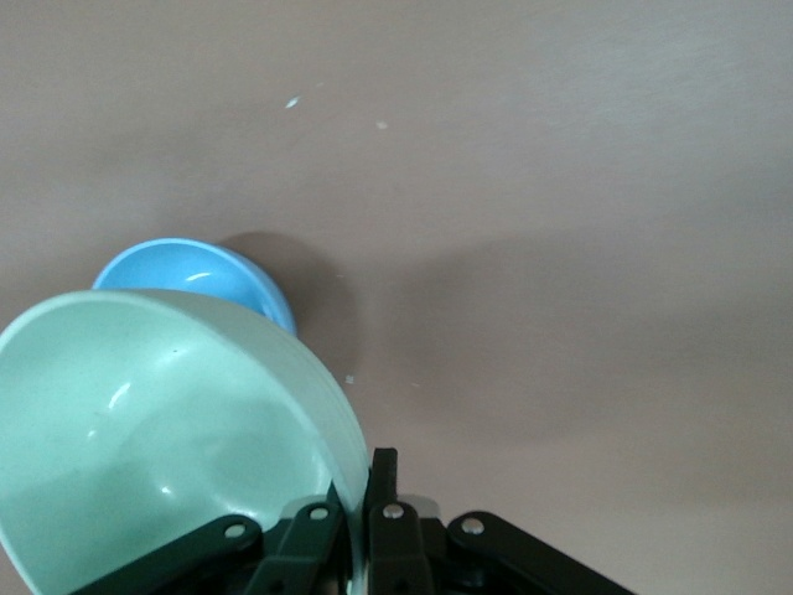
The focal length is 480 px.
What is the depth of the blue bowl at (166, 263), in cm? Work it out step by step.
Physical span ≈ 9.4 cm
Opposite edges: (116, 257), (284, 296)
Span in pixels = √((284 - 116)² + (296 - 257)²) = 172 px
Depth = focal length · physical span / span in pixels = 480 · 9.4 / 172 = 26.2 cm
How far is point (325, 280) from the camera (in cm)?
31.6
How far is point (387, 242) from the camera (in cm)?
30.5
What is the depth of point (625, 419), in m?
0.310
